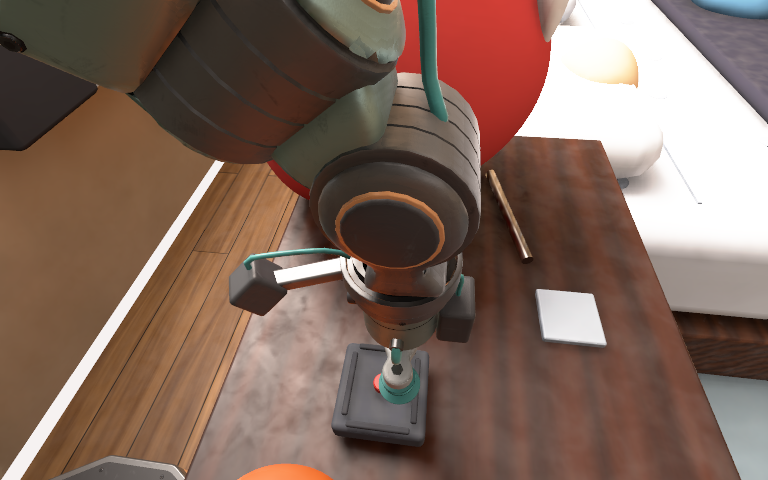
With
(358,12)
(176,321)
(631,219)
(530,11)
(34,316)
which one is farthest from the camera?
(176,321)

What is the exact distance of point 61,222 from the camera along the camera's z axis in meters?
1.12

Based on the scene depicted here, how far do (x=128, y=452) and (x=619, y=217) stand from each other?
1304 millimetres

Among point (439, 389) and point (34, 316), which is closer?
point (439, 389)

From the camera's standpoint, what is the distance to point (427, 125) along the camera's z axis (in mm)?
142

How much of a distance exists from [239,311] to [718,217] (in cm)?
135.1

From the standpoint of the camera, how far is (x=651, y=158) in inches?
31.66

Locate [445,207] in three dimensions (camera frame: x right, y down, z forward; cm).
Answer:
(2.2, -1.2, 13.9)

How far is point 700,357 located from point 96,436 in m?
1.71

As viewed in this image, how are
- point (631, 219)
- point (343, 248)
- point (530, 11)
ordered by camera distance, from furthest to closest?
point (631, 219), point (530, 11), point (343, 248)

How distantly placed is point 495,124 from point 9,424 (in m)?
1.41

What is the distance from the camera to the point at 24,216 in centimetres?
101.3

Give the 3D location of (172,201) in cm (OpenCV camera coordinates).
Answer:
(-88.3, -16.1, 160.1)

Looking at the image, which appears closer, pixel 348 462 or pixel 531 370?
pixel 348 462

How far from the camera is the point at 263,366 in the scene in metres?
0.43

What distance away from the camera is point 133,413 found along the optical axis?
1.11 metres

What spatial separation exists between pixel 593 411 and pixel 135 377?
1.28m

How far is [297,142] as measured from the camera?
0.14 metres

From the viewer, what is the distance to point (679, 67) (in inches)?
49.34

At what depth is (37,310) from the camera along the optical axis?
106.9cm

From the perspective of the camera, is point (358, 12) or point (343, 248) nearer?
point (358, 12)

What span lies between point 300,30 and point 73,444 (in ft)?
4.66

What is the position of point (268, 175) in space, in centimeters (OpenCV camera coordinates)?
(-54.6, -30.5, 181.3)
